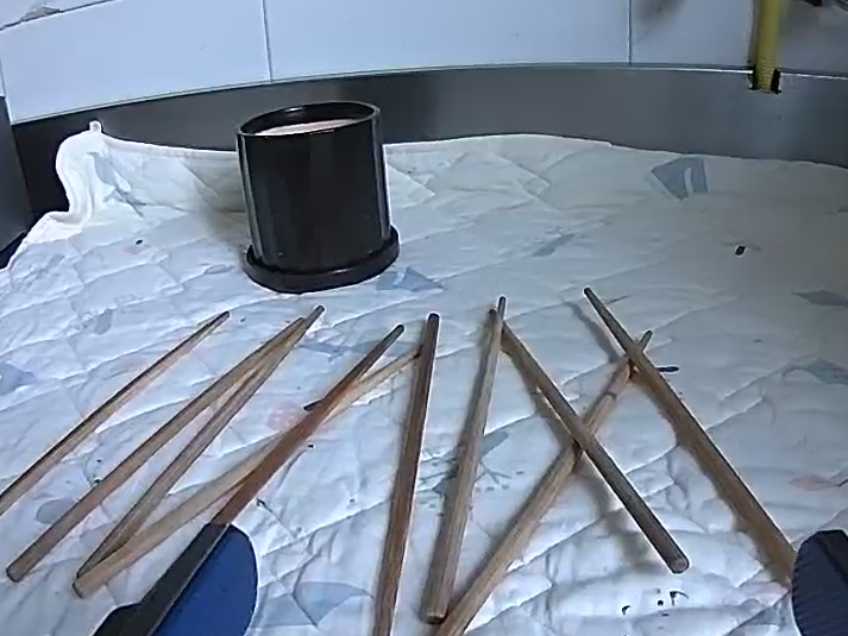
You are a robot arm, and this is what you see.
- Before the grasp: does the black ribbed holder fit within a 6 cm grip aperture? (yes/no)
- No.
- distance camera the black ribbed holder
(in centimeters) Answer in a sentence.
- The black ribbed holder has a depth from the camera of 44.9 cm.
